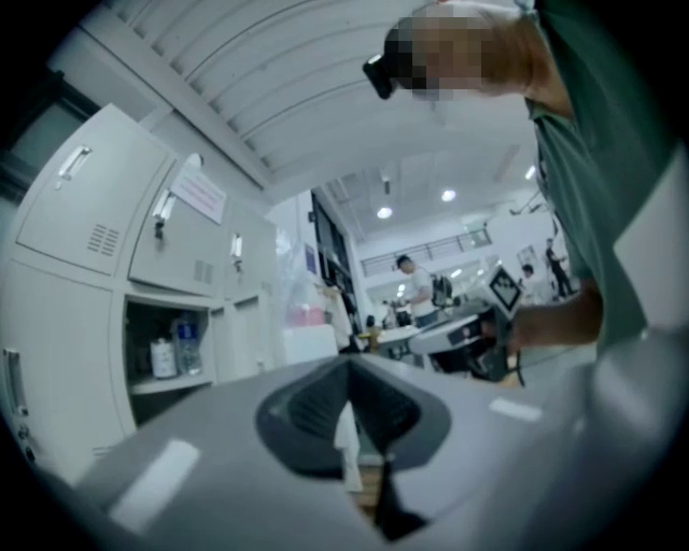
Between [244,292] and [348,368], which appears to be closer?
[348,368]

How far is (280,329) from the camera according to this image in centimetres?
67.1

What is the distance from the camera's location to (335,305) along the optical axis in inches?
68.72

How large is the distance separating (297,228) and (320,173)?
87.5 cm

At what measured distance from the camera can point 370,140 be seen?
1.24 m

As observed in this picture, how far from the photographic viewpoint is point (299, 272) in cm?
118.2

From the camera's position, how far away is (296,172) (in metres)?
1.37

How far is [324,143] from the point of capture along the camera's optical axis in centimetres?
130.7

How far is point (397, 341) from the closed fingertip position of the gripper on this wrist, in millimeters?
1520

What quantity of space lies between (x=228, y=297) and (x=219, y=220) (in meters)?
0.28

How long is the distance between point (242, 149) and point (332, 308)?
175.3cm

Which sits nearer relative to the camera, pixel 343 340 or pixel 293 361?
pixel 293 361

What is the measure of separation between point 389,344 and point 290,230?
5.528 feet

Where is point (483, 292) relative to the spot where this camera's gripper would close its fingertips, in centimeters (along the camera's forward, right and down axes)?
(7.2, 17.9, -3.0)

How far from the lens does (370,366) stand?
91 mm

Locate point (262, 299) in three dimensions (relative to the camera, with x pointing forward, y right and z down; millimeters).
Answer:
(317, -176, 51)

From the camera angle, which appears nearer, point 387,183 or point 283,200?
point 283,200

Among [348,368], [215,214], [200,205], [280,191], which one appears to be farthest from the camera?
[280,191]

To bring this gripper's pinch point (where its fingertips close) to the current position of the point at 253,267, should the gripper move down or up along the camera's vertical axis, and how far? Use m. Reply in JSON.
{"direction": "up", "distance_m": 0.085}

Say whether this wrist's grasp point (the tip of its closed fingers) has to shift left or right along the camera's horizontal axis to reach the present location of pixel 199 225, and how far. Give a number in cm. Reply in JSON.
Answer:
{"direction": "left", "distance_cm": 46.2}

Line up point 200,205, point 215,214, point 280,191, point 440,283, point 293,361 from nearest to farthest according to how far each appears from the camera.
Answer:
point 200,205
point 215,214
point 293,361
point 280,191
point 440,283

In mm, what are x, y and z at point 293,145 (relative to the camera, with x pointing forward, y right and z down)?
(1266, -503, -1234)

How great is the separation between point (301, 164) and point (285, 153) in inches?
7.91

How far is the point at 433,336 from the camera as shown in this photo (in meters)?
0.19

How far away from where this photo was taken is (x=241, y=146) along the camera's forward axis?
106.7 cm

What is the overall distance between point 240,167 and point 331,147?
87.0cm

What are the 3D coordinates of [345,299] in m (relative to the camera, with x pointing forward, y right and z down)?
(1.955, -0.015, 0.298)
